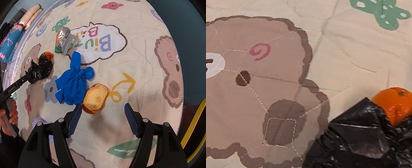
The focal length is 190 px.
**Question:** How far away does the crumpled black plastic bag at <367, 155> sit from the point where this was shot, in m? Digits only.
**Answer:** 0.110

**Question:** How far away does the orange fruit at <399, 103> sit from the point where this was shot, in m? Digits only.
**Answer:** 0.146

**Question:** How far away does the spot at pixel <249, 68> sit from the point where this was shot, in m? Digits only.
**Answer:** 0.185

**Question:** How far away does the spot at pixel <342, 111> sit from the point where this was shot, in m? Digits only.
**Answer:** 0.168

**Question:** How far away does the spot at pixel <320, 148> sit from the point where this was shot, in m? Digits only.
**Answer:** 0.114

